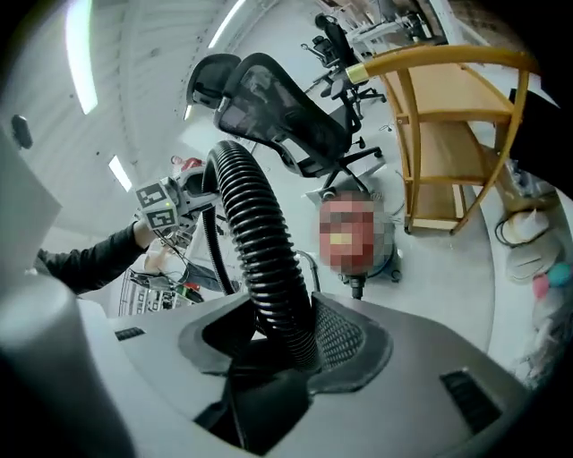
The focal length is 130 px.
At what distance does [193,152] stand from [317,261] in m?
4.812

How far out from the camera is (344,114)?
66.7 centimetres

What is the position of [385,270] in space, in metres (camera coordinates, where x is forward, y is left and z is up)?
(0.567, -0.504, -0.220)

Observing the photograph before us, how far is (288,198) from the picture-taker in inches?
66.43

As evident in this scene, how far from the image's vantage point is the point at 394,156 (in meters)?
0.793

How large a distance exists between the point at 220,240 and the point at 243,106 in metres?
3.186

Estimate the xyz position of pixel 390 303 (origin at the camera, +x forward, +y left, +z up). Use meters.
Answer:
(0.549, -0.562, -0.408)

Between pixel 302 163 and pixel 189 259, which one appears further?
pixel 189 259

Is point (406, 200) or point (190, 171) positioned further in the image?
point (406, 200)

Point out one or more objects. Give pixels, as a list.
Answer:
- hose (254, 233)

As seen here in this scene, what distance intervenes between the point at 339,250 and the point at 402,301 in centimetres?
50.7

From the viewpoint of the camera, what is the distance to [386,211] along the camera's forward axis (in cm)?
74.8

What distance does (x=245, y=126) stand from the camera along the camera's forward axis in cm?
63.0

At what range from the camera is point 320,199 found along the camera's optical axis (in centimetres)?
69.9

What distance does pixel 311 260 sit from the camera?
3.521 feet

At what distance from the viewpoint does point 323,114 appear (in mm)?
528

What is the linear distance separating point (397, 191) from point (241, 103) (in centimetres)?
101.9

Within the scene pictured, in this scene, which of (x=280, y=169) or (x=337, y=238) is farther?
(x=280, y=169)
